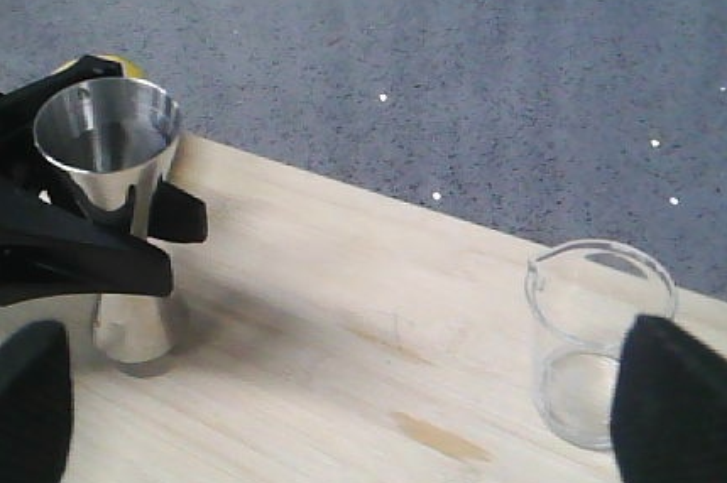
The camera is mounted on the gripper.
Q1. Figure out the distance from the fingertips to the jigger at 107,134. Answer in centimetres. Number only.
A1. 19.3

